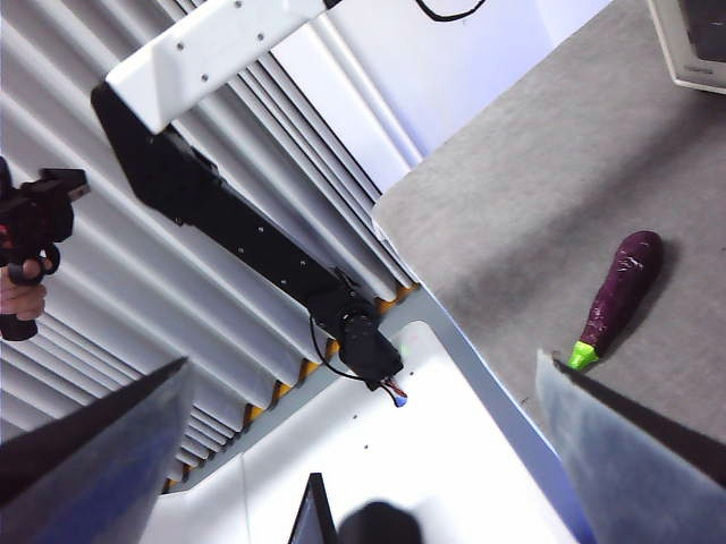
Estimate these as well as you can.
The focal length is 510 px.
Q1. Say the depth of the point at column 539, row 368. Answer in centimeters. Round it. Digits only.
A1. 13

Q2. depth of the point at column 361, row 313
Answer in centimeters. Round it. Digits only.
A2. 57

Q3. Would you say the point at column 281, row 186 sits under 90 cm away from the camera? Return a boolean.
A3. false

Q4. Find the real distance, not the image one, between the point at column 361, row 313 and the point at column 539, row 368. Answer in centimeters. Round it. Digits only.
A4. 45

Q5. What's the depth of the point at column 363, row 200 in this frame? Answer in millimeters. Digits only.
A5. 1685

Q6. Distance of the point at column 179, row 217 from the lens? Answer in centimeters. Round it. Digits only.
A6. 49

